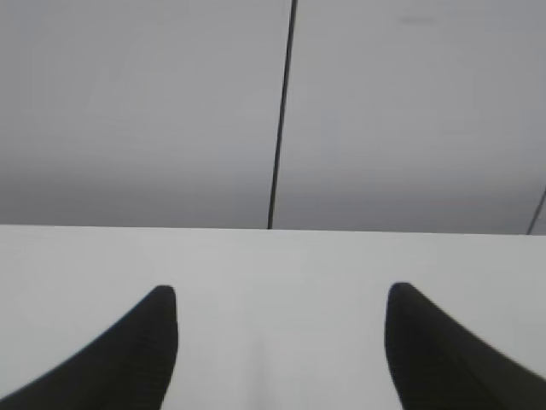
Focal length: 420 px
Along the viewing direction, how far away is pixel x=237, y=30 in m? Digits only. 0.456
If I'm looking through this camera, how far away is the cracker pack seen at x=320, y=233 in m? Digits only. Cracker pack not visible.
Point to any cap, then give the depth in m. Not in this picture.
Distance of pixel x=35, y=55 from the lens in m? Digits only. 0.454
How much distance separates the camera from the grey wall panels seen at x=137, y=112 in m? Digits only. 0.488
